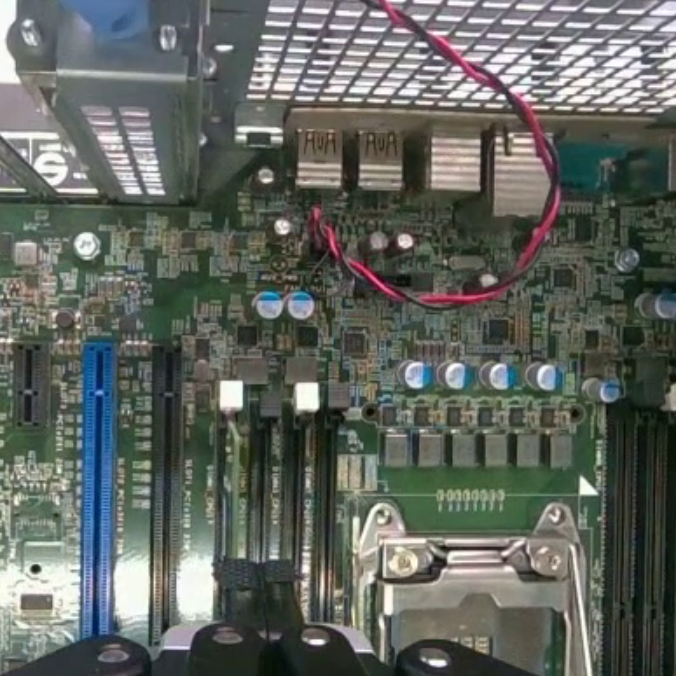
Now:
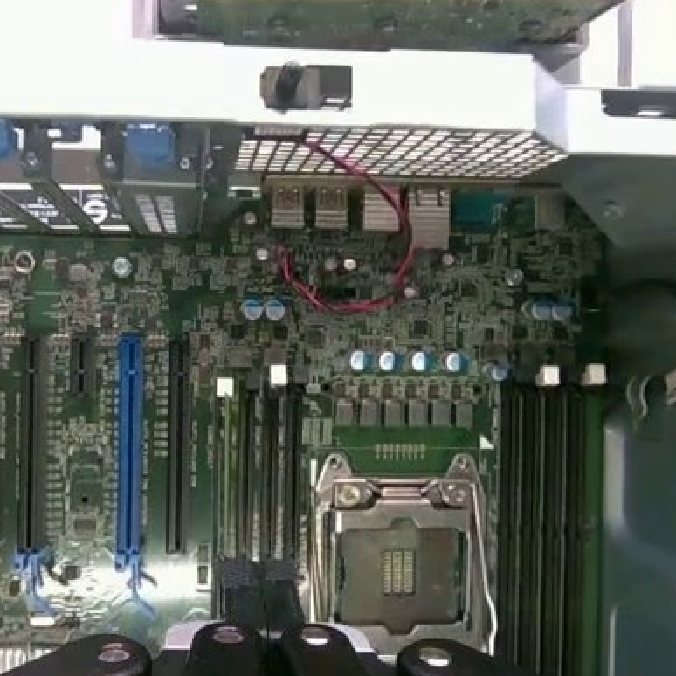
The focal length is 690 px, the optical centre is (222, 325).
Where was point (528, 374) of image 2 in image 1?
[654, 394]
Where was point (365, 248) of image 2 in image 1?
[424, 221]
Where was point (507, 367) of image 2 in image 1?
[617, 384]
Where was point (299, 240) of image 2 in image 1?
[333, 208]
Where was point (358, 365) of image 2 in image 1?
[416, 382]
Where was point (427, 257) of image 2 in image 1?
[507, 234]
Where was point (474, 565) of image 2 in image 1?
[573, 656]
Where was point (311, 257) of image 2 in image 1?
[350, 233]
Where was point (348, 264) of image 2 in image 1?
[403, 241]
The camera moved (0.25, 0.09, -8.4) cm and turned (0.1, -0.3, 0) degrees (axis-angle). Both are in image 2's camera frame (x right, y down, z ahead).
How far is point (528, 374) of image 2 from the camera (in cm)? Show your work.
Match in image 1: (654, 394)
Lens distortion: small
Corrected for the turn = (654, 394) rotated by (-0.1, 0.3, 0) degrees = (659, 395)
Parallax in x = 659 - 528 = 131 px
Pixels from centre = 659 - 222 = 437 px
Depth = (focal length * move right - pixels from centre * move ahead) / parallax = (690 * 0.25 - 437 * (-8.4)) / 131 = (172.5 - (-3670.8)) / 131 = 3843.3 / 131 = 29.3 cm
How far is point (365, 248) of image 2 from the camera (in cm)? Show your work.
Match in image 1: (424, 221)
Lens distortion: small
Corrected for the turn = (424, 221) rotated by (-0.1, 0.3, 0) degrees = (428, 222)
Parallax in x = 428 - 365 = 63 px
Pixels from centre = 428 - 222 = 206 px
Depth = (focal length * move right - pixels from centre * move ahead) / parallax = (690 * 0.25 - 206 * (-8.4)) / 63 = (172.5 - (-1730.4)) / 63 = 1902.9 / 63 = 30.2 cm
